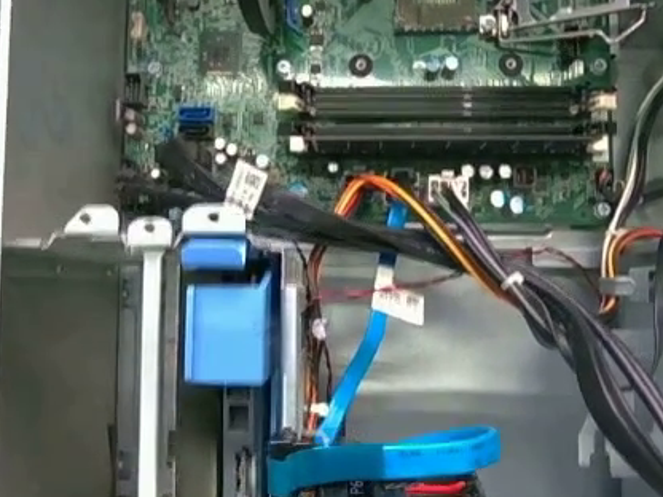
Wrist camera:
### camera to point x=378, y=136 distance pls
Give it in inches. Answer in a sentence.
Along the camera's viewing axis, point x=378, y=136 is 11.4 in out.

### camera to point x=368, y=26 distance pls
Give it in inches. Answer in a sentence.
Along the camera's viewing axis, point x=368, y=26 is 12.7 in out.

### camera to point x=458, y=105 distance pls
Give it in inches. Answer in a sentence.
Along the camera's viewing axis, point x=458, y=105 is 12.2 in out.

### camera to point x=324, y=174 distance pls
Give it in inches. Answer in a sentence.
Along the camera's viewing axis, point x=324, y=174 is 12.4 in out.

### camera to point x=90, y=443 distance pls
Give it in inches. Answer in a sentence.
Along the camera's viewing axis, point x=90, y=443 is 11.1 in out.

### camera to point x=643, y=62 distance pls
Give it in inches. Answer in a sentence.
Along the camera's viewing axis, point x=643, y=62 is 12.9 in out.

